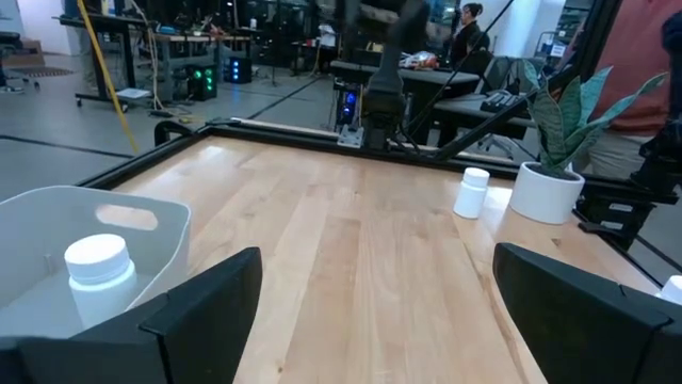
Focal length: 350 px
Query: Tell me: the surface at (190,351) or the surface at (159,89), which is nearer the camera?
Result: the surface at (190,351)
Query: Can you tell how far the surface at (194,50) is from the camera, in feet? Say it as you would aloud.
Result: fifteen feet
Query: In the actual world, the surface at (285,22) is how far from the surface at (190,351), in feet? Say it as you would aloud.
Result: seventeen feet
